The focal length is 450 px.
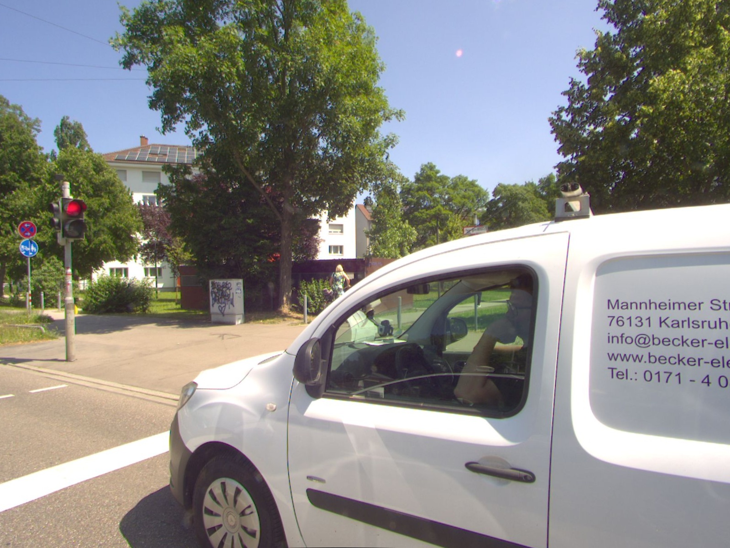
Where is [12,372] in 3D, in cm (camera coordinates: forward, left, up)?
(742, 617, -165)

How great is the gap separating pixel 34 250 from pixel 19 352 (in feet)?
26.9

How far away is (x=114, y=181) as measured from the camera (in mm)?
29005

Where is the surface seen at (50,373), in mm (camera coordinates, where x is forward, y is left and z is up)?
(7428, 5472, -1657)

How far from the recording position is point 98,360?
8.23 m

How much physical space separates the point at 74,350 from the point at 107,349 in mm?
1056

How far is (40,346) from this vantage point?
9807 millimetres

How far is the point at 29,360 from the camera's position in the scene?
835cm

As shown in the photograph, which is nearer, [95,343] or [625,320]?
[625,320]

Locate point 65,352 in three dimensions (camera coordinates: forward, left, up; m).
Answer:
(9.15, 6.41, -1.60)

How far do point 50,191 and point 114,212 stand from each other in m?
4.53

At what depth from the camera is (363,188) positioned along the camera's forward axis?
63.7 feet

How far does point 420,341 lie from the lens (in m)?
3.33

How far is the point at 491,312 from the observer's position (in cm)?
173

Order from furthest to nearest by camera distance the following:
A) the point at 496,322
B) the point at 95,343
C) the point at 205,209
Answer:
the point at 205,209 → the point at 95,343 → the point at 496,322

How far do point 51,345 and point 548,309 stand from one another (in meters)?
11.4

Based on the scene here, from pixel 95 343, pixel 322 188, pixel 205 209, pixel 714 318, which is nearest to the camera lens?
pixel 714 318

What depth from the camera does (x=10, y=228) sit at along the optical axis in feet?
102

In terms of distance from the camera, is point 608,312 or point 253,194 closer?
point 608,312

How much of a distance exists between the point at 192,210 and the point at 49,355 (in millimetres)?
7752

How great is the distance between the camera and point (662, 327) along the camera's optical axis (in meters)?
1.44

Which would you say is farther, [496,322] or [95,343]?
[95,343]

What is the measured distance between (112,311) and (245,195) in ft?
28.9
